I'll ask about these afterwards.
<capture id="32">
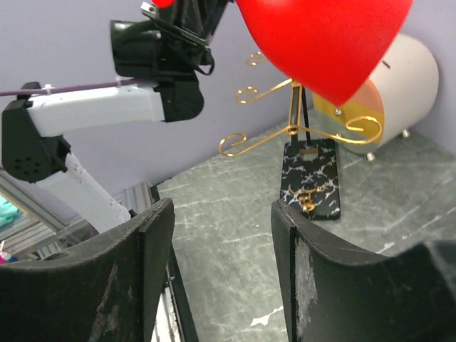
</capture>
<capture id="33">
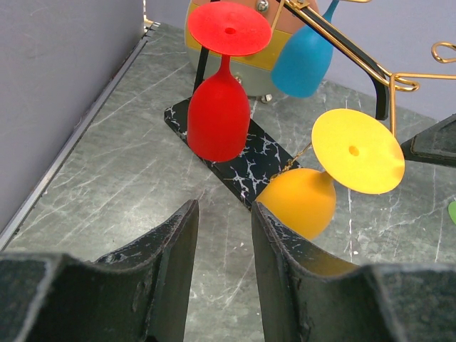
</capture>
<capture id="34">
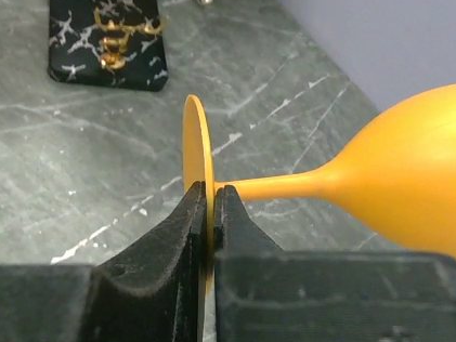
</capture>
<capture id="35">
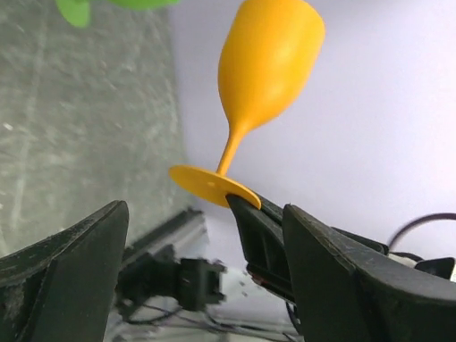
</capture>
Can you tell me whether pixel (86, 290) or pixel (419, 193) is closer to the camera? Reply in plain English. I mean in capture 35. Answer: Closer: pixel (86, 290)
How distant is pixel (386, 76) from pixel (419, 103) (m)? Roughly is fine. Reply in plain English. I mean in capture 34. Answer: That's roughly 0.56 metres.
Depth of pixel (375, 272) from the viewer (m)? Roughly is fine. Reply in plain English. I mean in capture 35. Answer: Pixel (375, 272) sits about 0.08 metres away.
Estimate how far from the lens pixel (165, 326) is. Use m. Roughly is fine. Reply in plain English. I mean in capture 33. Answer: Maybe 0.08 metres.
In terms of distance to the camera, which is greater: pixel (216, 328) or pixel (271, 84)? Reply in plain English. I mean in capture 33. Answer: Pixel (271, 84) is farther.
